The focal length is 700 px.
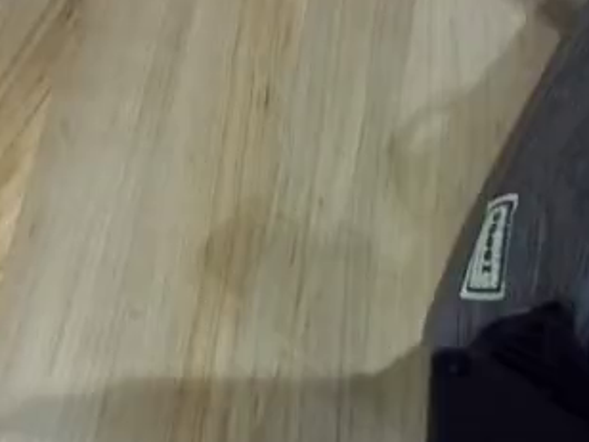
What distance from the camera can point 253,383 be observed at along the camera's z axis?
0.266 m

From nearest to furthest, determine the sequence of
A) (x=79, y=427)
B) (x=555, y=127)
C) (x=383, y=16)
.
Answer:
(x=555, y=127), (x=79, y=427), (x=383, y=16)

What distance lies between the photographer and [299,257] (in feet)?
0.916

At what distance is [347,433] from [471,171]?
0.119 m

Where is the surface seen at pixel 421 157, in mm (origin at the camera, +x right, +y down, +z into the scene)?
(53, -27, 290)

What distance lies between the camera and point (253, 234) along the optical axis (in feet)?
0.926

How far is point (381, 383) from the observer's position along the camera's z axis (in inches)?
10.41

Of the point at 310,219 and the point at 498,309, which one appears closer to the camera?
the point at 498,309

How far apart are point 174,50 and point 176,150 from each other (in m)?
0.044

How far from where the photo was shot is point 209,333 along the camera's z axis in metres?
0.272

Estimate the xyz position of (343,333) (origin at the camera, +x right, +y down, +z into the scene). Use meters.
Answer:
(0.019, 0.044, 0.270)

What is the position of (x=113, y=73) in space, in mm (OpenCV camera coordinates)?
(-71, -59, 302)

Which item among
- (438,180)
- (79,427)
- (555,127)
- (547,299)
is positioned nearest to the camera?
(547,299)

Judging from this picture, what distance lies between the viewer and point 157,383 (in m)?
0.267

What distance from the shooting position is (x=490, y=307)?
0.734 feet

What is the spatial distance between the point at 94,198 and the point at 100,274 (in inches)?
1.20

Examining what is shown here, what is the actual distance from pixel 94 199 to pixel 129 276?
3.3 cm

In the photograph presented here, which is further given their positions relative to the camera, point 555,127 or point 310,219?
point 310,219

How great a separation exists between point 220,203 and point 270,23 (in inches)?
3.23

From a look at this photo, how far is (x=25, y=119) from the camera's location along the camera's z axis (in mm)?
297

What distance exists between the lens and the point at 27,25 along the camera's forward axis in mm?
309

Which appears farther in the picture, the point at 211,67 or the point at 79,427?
the point at 211,67

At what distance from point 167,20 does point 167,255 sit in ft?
0.330
